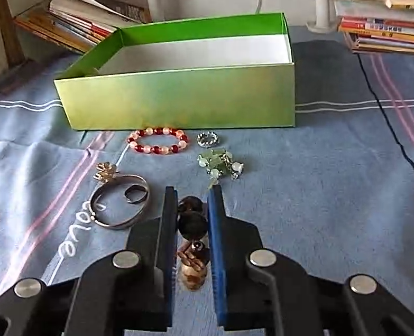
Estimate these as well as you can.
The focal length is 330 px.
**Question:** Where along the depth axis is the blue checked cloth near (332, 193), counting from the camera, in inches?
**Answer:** Roughly 10 in

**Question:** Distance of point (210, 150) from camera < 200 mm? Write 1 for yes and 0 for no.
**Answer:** 0

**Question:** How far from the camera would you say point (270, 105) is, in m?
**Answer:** Roughly 0.32 m

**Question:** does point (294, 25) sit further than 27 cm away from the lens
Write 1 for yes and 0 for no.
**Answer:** 1

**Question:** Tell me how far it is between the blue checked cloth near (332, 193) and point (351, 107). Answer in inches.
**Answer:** Roughly 6 in

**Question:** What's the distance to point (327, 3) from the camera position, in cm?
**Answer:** Roughly 54 cm

